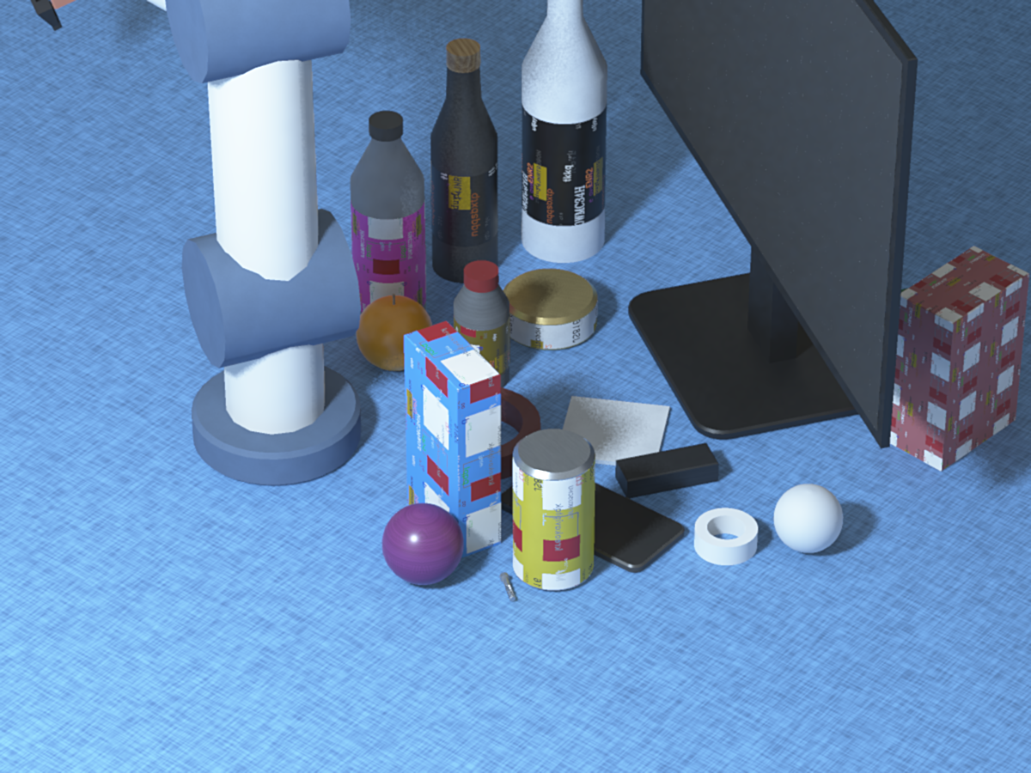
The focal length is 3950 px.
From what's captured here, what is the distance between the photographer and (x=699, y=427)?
3.38 meters

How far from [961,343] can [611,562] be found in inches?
13.54

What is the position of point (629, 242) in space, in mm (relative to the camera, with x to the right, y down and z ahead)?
(104, -132, 3617)

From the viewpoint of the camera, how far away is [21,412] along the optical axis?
11.181 ft

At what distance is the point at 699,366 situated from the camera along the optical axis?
3446 mm

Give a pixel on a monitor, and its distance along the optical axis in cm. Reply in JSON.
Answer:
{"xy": [801, 201], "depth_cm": 325.7}

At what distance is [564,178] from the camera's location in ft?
11.60

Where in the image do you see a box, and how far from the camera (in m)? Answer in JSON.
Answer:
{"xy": [454, 432], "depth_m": 3.175}

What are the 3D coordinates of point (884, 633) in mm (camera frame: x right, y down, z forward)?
(296, 198, 3172)

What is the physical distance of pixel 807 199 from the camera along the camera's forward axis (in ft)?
10.63

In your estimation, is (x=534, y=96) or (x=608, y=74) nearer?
(x=534, y=96)

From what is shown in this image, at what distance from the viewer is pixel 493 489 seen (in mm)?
3224

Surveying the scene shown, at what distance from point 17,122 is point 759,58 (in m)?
0.83

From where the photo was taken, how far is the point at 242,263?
322.8 cm

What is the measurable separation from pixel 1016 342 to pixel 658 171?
49.7cm

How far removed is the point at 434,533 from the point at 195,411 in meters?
0.29

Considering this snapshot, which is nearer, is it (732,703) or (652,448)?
(732,703)

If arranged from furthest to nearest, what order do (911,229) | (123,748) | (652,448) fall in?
(911,229) > (652,448) > (123,748)

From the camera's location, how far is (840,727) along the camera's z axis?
308.1cm
